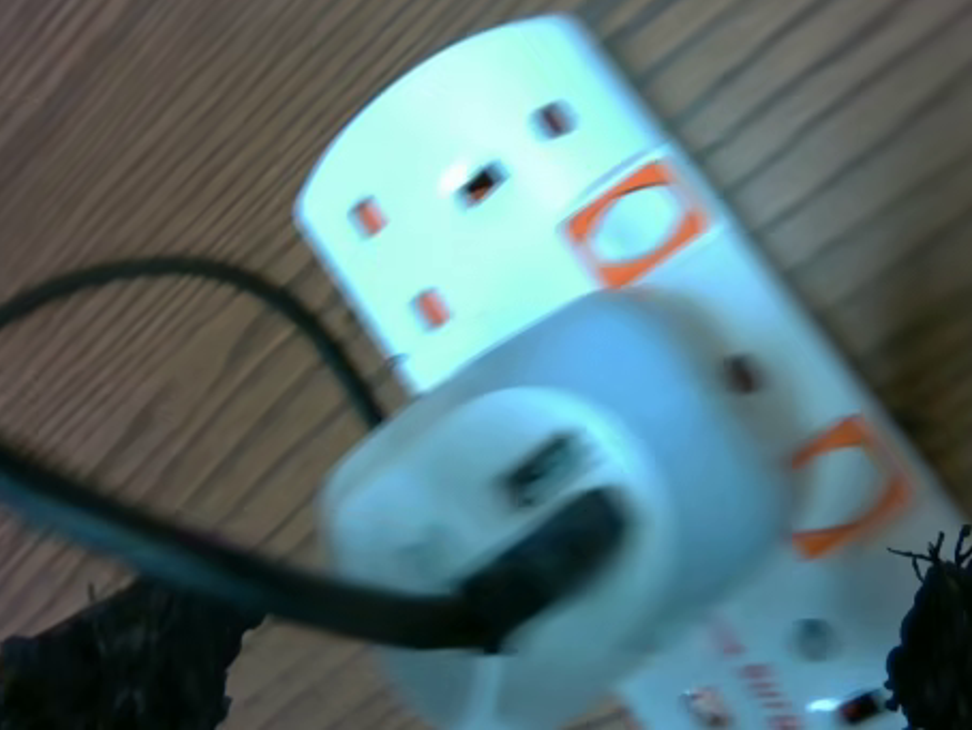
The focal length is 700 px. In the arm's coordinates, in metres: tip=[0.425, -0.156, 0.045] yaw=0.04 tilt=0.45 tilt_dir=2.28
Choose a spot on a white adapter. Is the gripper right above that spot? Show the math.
White adapter: pixel (542, 484)
Going straight down, the gripper lands at: (579, 596)
Error right in the image ≈ -0.002 m
Error up in the image ≈ 0.017 m
Image right, in the arm's axes = (cos(yaw), sin(yaw)) = (cos(0.04), sin(0.04)) = (0.999, 0.040)
Image up, in the arm's axes = (-sin(yaw), cos(yaw)) = (-0.040, 0.999)
Move = error right × image right + error up × image up = -0.002 × (0.999, 0.040) + 0.017 × (-0.040, 0.999) = (-0.003, 0.017) m
Target = tip + move = (0.425, -0.156) + (-0.003, 0.017) = (0.422, -0.139) m
Length of the move = √((-0.003)² + 0.017²) = 0.017 m
Lined up (within 0.02 m)? 0.017 < 0.02, so yes
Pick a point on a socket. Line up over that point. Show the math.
Socket: pixel (480, 153)
Going straight down, the gripper lands at: (579, 596)
Error right in the image ≈ -0.026 m
Error up in the image ≈ 0.066 m
Image right, in the arm's axes = (cos(yaw), sin(yaw)) = (cos(0.04), sin(0.04)) = (0.999, 0.040)
Image up, in the arm's axes = (-sin(yaw), cos(yaw)) = (-0.040, 0.999)
Move = error right × image right + error up × image up = -0.026 × (0.999, 0.040) + 0.066 × (-0.040, 0.999) = (-0.029, 0.065) m
Target = tip + move = (0.425, -0.156) + (-0.029, 0.065) = (0.396, -0.091) m
Length of the move = √((-0.029)² + 0.065²) = 0.071 m
Already lined up (within 0.02 m)? 0.071 ≥ 0.02, so no
